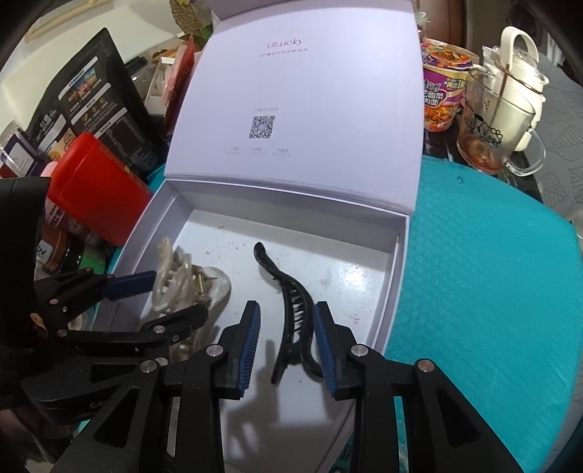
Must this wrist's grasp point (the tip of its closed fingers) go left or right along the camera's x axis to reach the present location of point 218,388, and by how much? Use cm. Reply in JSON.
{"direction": "left", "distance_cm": 2.4}

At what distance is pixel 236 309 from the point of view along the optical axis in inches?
7.02

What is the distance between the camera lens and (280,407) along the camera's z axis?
13.5 cm

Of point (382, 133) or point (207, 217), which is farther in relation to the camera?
point (207, 217)

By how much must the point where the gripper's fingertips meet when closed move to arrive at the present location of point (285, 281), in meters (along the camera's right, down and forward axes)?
(-0.002, -0.012, 0.035)

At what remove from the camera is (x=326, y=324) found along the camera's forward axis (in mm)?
97

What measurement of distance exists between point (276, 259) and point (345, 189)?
0.086 metres

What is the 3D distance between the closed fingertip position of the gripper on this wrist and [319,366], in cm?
4.8

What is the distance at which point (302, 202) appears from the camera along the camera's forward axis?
0.495ft

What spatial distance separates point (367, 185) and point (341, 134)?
3.7 centimetres

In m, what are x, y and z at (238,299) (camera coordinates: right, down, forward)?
(-0.040, 0.043, 0.181)

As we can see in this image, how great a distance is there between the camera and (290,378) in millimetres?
144

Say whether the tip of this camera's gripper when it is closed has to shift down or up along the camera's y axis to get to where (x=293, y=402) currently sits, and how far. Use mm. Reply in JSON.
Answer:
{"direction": "down", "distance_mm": 76}

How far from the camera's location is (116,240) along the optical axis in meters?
0.246

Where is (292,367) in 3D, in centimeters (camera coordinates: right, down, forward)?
(0.4, 8.7, 14.7)

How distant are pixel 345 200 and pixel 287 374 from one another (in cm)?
12.8

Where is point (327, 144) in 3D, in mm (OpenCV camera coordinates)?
(26, -66, 131)

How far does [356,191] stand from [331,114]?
55mm

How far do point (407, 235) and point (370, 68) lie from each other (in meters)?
0.119

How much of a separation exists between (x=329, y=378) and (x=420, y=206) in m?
0.166

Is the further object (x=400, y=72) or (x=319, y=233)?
(x=319, y=233)

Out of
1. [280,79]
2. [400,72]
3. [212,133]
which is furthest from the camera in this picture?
[212,133]

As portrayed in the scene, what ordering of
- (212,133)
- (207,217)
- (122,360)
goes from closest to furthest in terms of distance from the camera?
1. (122,360)
2. (212,133)
3. (207,217)

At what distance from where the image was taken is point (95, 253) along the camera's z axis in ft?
0.796

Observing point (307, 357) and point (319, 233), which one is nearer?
point (307, 357)

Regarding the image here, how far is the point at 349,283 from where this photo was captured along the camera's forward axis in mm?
164

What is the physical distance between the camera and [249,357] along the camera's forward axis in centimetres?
8.3
